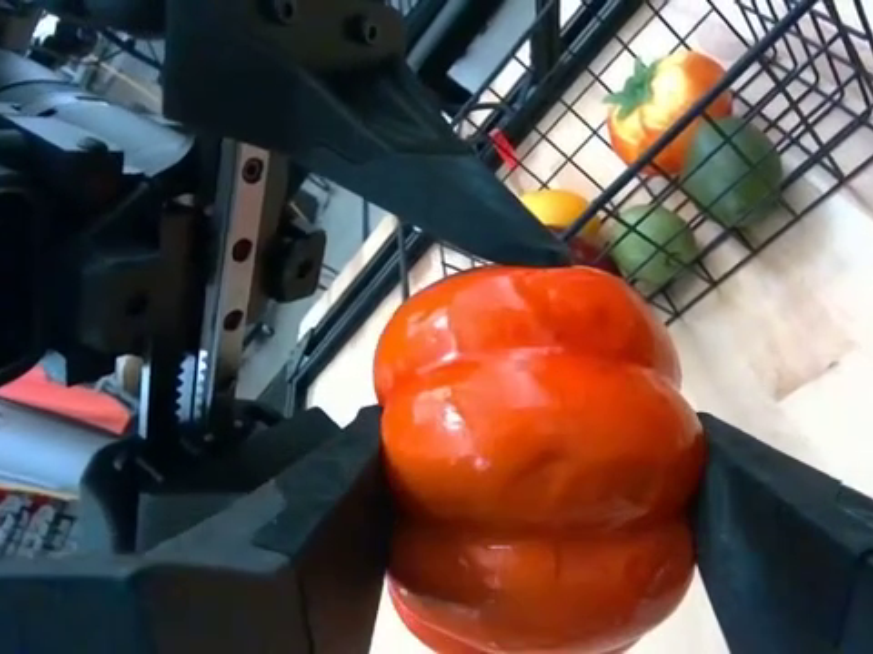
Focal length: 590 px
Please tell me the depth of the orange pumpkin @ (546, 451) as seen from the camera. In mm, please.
79
